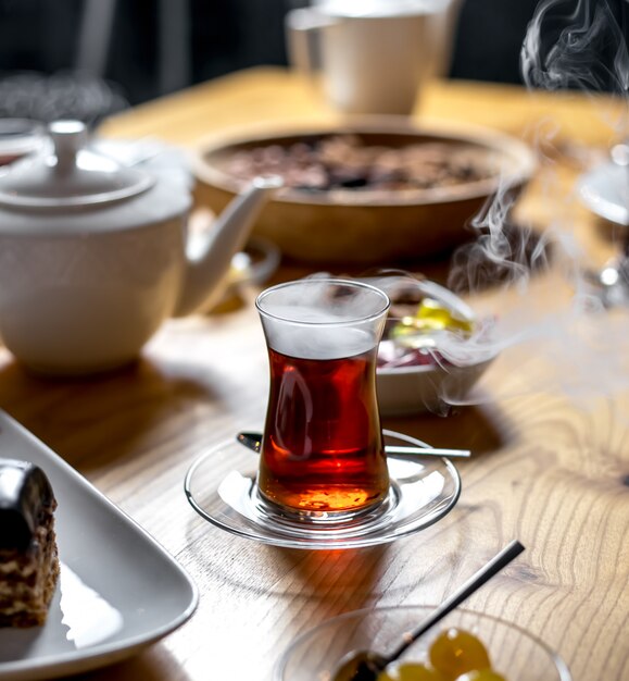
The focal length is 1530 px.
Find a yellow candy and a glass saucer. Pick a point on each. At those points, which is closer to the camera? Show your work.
Yellow candy: at (440, 317), depth ≈ 73.4 cm
Glass saucer: at (268, 524), depth ≈ 59.7 cm
Compare the depths: 59.7 < 73.4
Closer: glass saucer
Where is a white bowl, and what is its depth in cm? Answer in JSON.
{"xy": [432, 375], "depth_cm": 69.4}
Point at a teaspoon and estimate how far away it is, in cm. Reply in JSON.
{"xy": [388, 448], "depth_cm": 65.2}
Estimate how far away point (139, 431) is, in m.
0.700
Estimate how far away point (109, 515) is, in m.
0.596
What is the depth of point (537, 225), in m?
0.983
